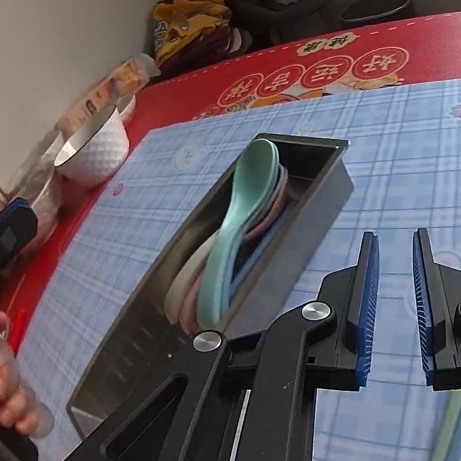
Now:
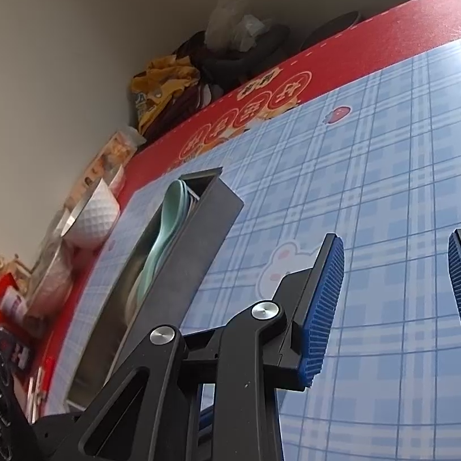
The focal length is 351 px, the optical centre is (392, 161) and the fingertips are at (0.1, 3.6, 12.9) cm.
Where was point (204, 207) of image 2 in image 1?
[321, 188]
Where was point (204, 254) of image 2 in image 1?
[306, 247]
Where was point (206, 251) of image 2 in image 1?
[308, 244]
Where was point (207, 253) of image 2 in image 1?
[308, 247]
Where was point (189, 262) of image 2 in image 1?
[292, 258]
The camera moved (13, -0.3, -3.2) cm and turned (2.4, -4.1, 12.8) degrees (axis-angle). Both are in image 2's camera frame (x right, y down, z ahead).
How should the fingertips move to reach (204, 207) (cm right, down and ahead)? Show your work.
Match in image 1: (321, 188)
Lens distortion: too large to triangulate
Depth ≈ 25.6 cm
Right of the camera ≈ -15.4 cm
Down from the camera ≈ 3.8 cm
From the fingertips = (right, down, depth) − fingertips = (-15.4, 3.8, 25.6) − (0.1, 3.6, 12.9) = (-15.5, 0.2, 12.7) cm
Between the fingers? no
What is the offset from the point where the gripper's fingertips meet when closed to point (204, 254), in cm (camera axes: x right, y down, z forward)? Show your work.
Match in image 1: (306, 247)
Lens distortion: too large to triangulate
Depth ≈ 25.3 cm
Right of the camera ≈ -15.5 cm
Down from the camera ≈ 7.7 cm
From the fingertips = (right, down, depth) − fingertips = (-15.5, 7.7, 25.3) − (0.1, 3.6, 12.9) = (-15.6, 4.1, 12.4) cm
Between the fingers? no
